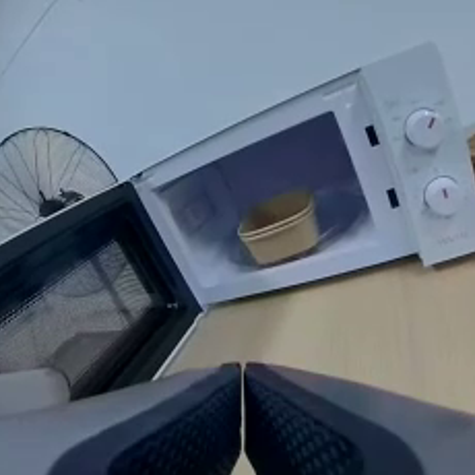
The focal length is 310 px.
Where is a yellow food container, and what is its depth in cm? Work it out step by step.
Location: (281, 230)
Edge pixels: (244, 247), (313, 213)
Apparent size = √((313 − 244)² + (247 − 213)²) = 77 px
Real size ≈ 11.1 cm
Depth = focal length × real size / apparent size = 310 × 11.1 / 77 = 44.7 cm
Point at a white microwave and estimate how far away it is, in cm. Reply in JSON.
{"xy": [405, 164], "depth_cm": 31.6}
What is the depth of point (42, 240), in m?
0.315
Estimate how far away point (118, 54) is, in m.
1.337
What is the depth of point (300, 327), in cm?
38.8
